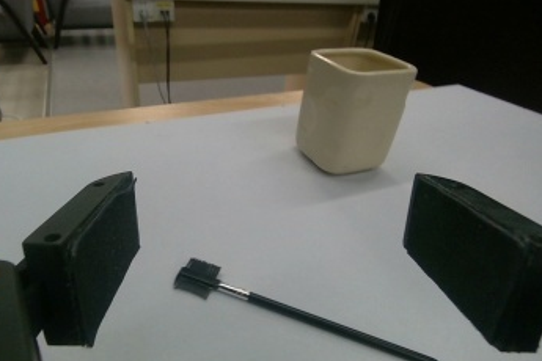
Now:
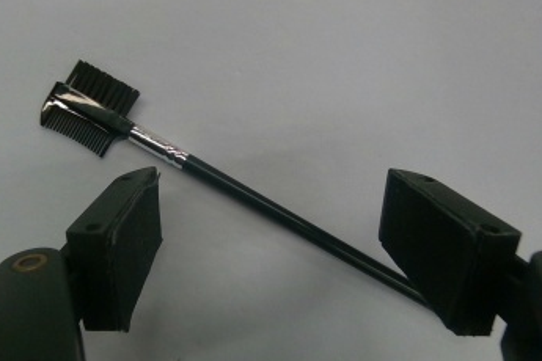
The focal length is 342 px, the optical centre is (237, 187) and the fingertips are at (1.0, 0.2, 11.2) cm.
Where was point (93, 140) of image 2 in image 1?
[201, 292]
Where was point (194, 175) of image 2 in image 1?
[255, 302]
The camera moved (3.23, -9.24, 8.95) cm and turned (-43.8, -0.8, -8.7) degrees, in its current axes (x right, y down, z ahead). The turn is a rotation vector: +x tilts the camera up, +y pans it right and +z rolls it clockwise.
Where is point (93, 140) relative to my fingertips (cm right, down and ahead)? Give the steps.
Same point in image 1: (201, 292)
Lens distortion: small
Without the rotation = (201, 292) rotated by (43.8, 0.8, 8.7) degrees = (209, 9)
Shift in y = 9 − 140 = -131 px
Pixels from centre = 9 − 187 = -178 px
Depth = (focal length × move down − pixels from centre × move ahead) / shift = (342 × (-9.24) − (-178) × 8.95) / (-131) = (-3160.08 − (-1593.1)) / (-131) = -1566.98 / (-131) = 12.0 cm
Right of the camera = (x − centre x) × depth / focal length = (93 − 237) × 12.0 / 342 = -5.1 cm
Down from the camera = (y − centre y) × depth / focal length = (140 − 187) × 12.0 / 342 = -1.6 cm
Offset = (right, down, depth) − fingertips = (-5.1, -1.6, 12.0) − (1.0, 0.2, 11.2) = (-6.1, -1.8, 0.8) cm
Between the fingers? no
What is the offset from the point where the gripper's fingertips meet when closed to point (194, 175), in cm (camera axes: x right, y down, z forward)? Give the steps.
Same point in image 1: (255, 302)
Lens distortion: small
Without the rotation = (255, 302) rotated by (43.8, 0.8, 8.7) degrees = (264, 29)
Shift in y = 29 − 175 = -146 px
Pixels from centre = 29 − 187 = -158 px
Depth = (focal length × move down − pixels from centre × move ahead) / shift = (342 × (-9.24) − (-158) × 8.95) / (-146) = (-3160.08 − (-1414.1)) / (-146) = -1745.98 / (-146) = 12.0 cm
Right of the camera = (x − centre x) × depth / focal length = (194 − 237) × 12.0 / 342 = -1.5 cm
Down from the camera = (y − centre y) × depth / focal length = (175 − 187) × 12.0 / 342 = -0.4 cm
Offset = (right, down, depth) − fingertips = (-1.5, -0.4, 12.0) − (1.0, 0.2, 11.2) = (-2.5, -0.6, 0.8) cm
Between the fingers? maybe
